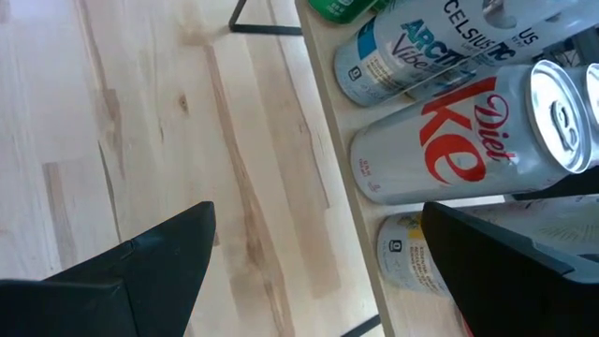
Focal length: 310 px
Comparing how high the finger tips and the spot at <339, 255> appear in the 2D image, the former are higher.
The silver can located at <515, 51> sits 198 mm from the gripper's fingertips.
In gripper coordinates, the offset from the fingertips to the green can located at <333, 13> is 17 mm right, 83 mm up and 165 mm forward.
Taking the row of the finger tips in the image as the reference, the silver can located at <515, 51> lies above it.
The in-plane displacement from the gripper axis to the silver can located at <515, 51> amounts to 140 mm right and 56 mm up.
